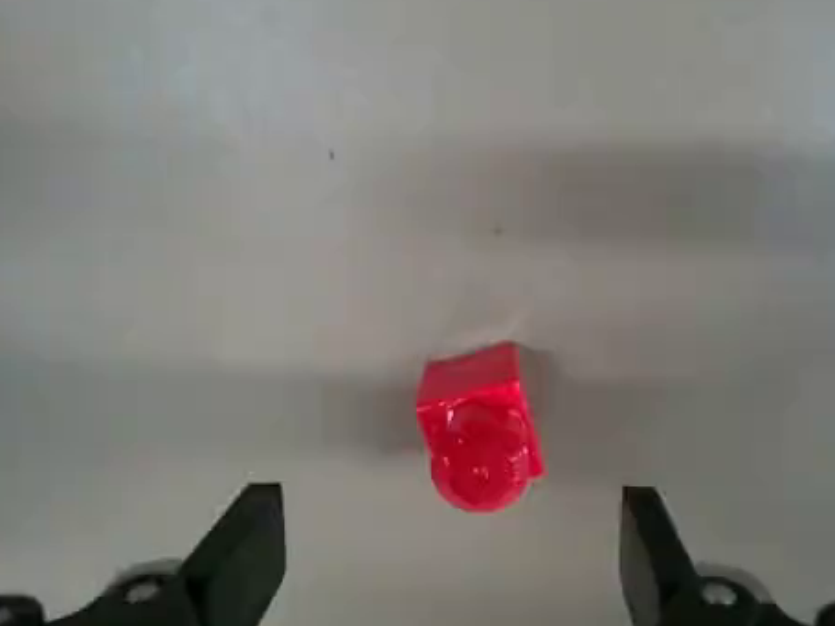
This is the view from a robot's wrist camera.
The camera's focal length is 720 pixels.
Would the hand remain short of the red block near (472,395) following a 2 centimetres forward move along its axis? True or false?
true
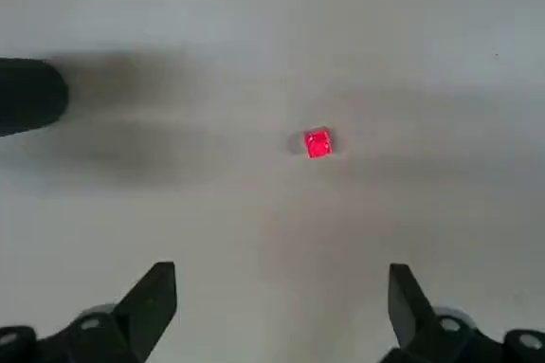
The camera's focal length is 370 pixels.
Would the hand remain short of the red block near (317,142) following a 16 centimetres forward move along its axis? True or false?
true
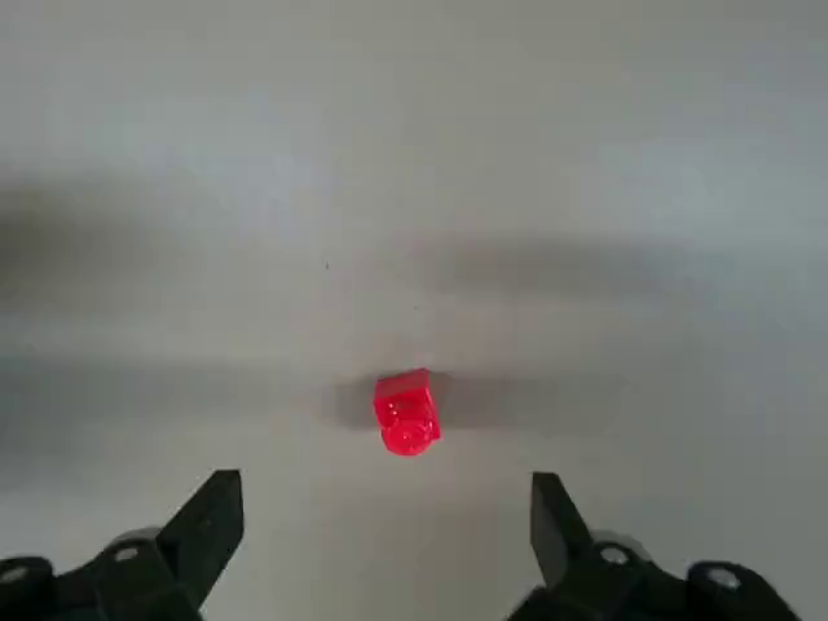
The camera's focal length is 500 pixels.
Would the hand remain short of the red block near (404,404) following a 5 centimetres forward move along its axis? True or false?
true
